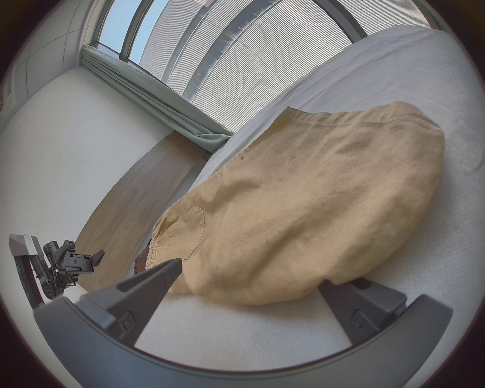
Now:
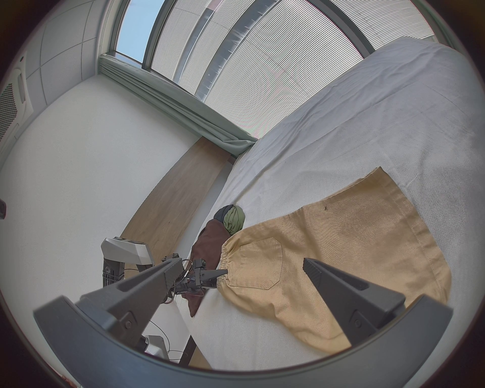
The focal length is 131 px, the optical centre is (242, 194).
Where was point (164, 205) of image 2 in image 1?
[122, 207]
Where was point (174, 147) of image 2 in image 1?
[142, 142]
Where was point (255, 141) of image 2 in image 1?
[231, 135]
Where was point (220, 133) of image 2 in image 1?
[193, 126]
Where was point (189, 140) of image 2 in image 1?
[160, 134]
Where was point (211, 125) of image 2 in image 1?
[182, 116]
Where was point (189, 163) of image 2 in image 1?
[156, 159]
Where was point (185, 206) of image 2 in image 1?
[146, 208]
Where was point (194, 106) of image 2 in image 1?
[165, 96]
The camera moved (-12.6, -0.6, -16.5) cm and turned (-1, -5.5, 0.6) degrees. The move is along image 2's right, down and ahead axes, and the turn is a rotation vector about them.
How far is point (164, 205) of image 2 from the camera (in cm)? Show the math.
In image 1: (122, 207)
Lens distortion: too large to triangulate
Estimated depth ≈ 91.5 cm
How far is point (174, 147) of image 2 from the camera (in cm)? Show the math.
In image 1: (142, 142)
Lens distortion: too large to triangulate
Estimated depth ≈ 115.9 cm
